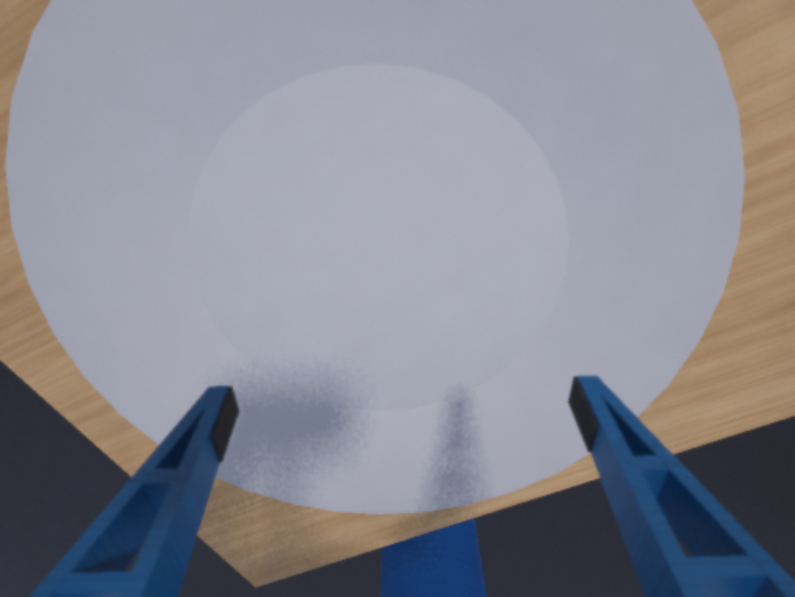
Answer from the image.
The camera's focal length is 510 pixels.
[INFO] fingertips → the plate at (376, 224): 8.7cm
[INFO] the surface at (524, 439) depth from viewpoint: 23.9cm
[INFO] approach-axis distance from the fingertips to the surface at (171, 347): 7.8cm
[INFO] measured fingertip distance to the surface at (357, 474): 14.1cm
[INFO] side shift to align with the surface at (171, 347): Left by 9.7cm
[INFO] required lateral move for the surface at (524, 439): Right
